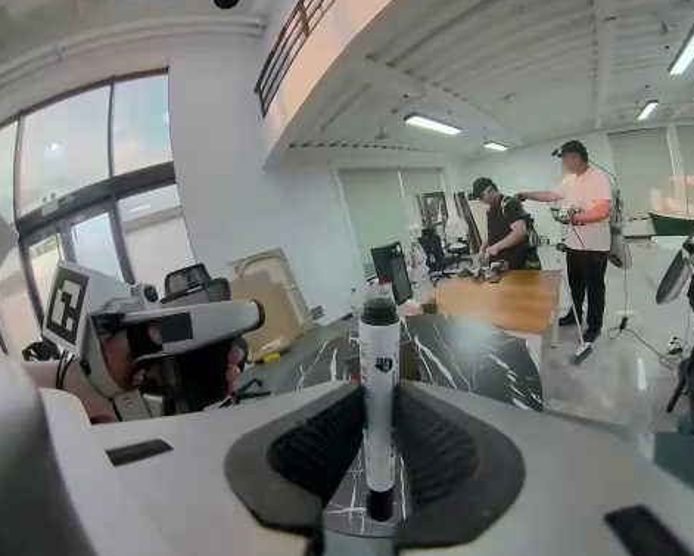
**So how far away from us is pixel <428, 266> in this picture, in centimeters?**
Estimated at 454.0 cm.

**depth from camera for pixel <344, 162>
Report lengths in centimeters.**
Around 395.6 cm.

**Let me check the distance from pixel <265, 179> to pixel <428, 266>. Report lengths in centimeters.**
350.7 cm

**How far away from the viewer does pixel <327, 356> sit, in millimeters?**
The depth is 870 mm.

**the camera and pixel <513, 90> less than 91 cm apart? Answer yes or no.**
No

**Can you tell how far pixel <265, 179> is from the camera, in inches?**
Depth: 127.9 in.

